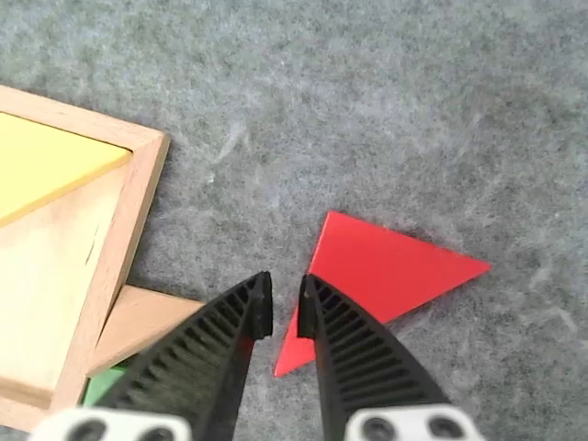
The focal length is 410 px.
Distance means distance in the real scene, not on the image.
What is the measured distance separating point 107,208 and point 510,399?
0.587ft

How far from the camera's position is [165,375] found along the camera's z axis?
3.36 inches

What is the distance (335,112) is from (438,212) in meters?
0.060

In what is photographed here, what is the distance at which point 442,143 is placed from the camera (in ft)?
0.576

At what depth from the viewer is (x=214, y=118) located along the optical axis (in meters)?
0.175

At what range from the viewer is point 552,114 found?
178mm

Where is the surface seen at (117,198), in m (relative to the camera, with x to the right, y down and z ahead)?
(-0.074, -0.009, 0.167)

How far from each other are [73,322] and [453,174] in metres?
0.164

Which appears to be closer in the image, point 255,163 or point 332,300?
point 332,300

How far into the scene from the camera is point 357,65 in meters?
0.178

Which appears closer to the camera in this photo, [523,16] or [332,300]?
[332,300]

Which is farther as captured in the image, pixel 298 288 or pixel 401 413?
pixel 298 288

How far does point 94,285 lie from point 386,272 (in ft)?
0.368

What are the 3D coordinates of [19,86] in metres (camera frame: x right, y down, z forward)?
(-0.119, -0.057, 0.175)

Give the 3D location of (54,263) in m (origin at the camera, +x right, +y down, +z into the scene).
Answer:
(-0.098, 0.017, 0.165)

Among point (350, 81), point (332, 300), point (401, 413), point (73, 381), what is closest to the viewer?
point (401, 413)

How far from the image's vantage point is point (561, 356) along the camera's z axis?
0.168 metres

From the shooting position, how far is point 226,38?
17.9 centimetres

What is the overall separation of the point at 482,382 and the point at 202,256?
0.124m

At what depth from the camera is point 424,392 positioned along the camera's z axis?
82mm

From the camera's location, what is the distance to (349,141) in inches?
6.88

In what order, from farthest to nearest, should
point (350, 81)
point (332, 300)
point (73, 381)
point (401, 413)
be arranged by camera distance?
point (350, 81) > point (73, 381) > point (332, 300) > point (401, 413)

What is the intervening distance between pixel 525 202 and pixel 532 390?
76 mm
